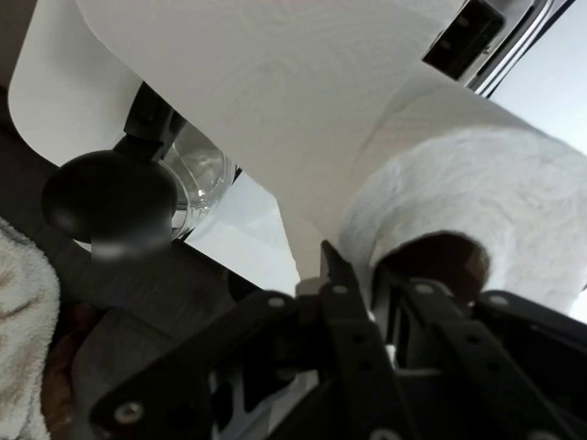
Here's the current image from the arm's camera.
Input: Work out how far pixel (104, 71) is from the roll near (524, 195).
(A) 0.399 meters
(B) 0.919 meters
(C) 0.606 meters
Output: C
Input: Could you check if the roll near (524, 195) is closer to the camera than 0.09 meters?
(A) Yes
(B) No
Output: B
Input: If you measured from the camera, would pixel (398, 329) or pixel (496, 93) be closer?
(A) pixel (398, 329)
(B) pixel (496, 93)
Output: A
Input: Based on this photo, what's the distance between pixel (96, 398) and pixel (501, 366)?
(A) 4.014 meters
(B) 2.201 meters
(C) 1.207 meters
(D) 7.320 meters
Output: C
Input: Ranking pixel (501, 366) and pixel (96, 398) by distance from the camera, which comes out farther?
(A) pixel (96, 398)
(B) pixel (501, 366)
Output: A
Input: What's the depth to pixel (473, 338)?
(A) 0.045 meters
(B) 0.021 meters
(C) 0.099 meters
Output: C
Input: How far does the camera sit from pixel (23, 152)?
(A) 1.774 meters
(B) 1.081 meters
Output: B
